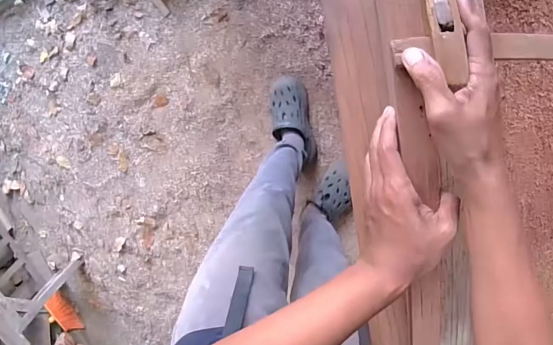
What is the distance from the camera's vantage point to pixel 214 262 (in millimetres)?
626

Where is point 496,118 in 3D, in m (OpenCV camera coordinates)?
(0.175, -0.051, 0.274)

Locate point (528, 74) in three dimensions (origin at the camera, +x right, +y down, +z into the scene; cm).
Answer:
(34.7, -15.8, 45.0)

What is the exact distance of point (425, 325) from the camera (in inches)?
15.57

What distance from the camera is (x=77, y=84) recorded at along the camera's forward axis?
134.0 cm

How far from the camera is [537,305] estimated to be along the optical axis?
26.8 cm

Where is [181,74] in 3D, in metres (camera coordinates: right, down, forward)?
(-0.323, -0.338, 1.244)

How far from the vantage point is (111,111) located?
1.335 meters

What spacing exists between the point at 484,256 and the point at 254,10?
1000 mm

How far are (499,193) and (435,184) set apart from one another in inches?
3.01

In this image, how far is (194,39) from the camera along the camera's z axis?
1.177m

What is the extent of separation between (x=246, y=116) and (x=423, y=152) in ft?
3.141

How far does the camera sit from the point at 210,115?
127.8cm

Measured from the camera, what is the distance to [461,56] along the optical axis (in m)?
0.280

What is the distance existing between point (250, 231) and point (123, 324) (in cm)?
138.8

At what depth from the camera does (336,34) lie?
0.398 meters
